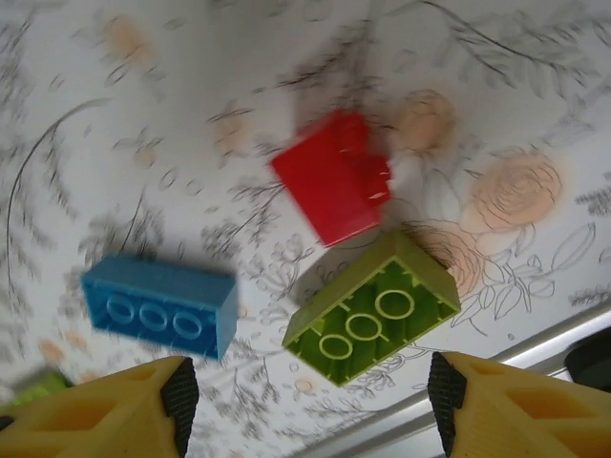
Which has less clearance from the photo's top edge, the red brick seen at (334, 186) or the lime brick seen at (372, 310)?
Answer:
the red brick
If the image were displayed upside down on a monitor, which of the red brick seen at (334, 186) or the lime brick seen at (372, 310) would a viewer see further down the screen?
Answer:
the red brick
